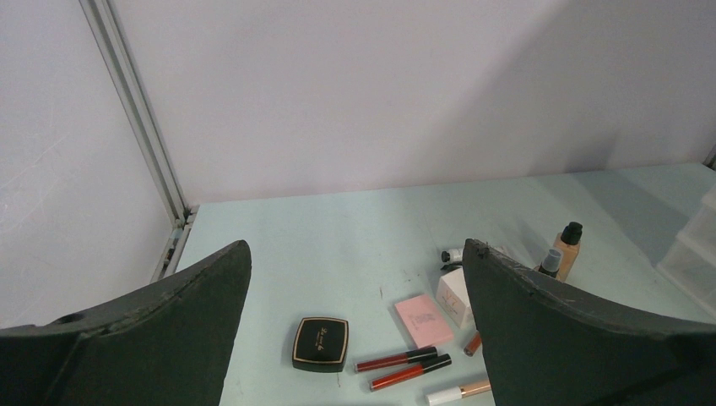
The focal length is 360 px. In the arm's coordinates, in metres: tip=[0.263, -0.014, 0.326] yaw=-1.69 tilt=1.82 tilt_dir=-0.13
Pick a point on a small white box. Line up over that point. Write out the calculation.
Small white box: at (451, 296)
Where the gripper would land: below the picture
Error right in the picture ≈ 0.116 m
Error up in the picture ≈ 0.206 m
Picture right, in the arm's axes = (cos(yaw), sin(yaw)) = (cos(-1.69), sin(-1.69)) = (-0.119, -0.993)
Picture up, in the arm's axes = (-sin(yaw), cos(yaw)) = (0.993, -0.119)
Move = error right × picture right + error up × picture up = 0.116 × (-0.119, -0.993) + 0.206 × (0.993, -0.119) = (0.191, -0.140) m
Goal = tip + move = (0.263, -0.014) + (0.191, -0.140) = (0.454, -0.154) m
Length of the move = √(0.191² + (-0.140)²) = 0.237 m
Lined up before moving (within 0.02 m)? 0.237 ≥ 0.02, so no
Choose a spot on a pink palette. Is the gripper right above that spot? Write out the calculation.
Pink palette: at (428, 329)
Where the gripper would land: below the picture
Error right in the picture ≈ 0.084 m
Error up in the picture ≈ 0.175 m
Picture right, in the arm's axes = (cos(yaw), sin(yaw)) = (cos(-1.69), sin(-1.69)) = (-0.119, -0.993)
Picture up, in the arm's axes = (-sin(yaw), cos(yaw)) = (0.993, -0.119)
Move = error right × picture right + error up × picture up = 0.084 × (-0.119, -0.993) + 0.175 × (0.993, -0.119) = (0.164, -0.104) m
Goal = tip + move = (0.263, -0.014) + (0.164, -0.104) = (0.427, -0.118) m
Length of the move = √(0.164² + (-0.104)²) = 0.194 m
Lined up (within 0.02 m)? 0.194 ≥ 0.02, so no
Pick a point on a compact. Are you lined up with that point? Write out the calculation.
Compact: at (322, 334)
Where the gripper would land: below the picture
Error right in the picture ≈ -0.054 m
Error up in the picture ≈ 0.163 m
Picture right, in the arm's axes = (cos(yaw), sin(yaw)) = (cos(-1.69), sin(-1.69)) = (-0.119, -0.993)
Picture up, in the arm's axes = (-sin(yaw), cos(yaw)) = (0.993, -0.119)
Move = error right × picture right + error up × picture up = -0.054 × (-0.119, -0.993) + 0.163 × (0.993, -0.119) = (0.168, 0.034) m
Goal = tip + move = (0.263, -0.014) + (0.168, 0.034) = (0.431, 0.020) m
Length of the move = √(0.168² + 0.034²) = 0.171 m
Lined up (within 0.02 m)? 0.171 ≥ 0.02, so no
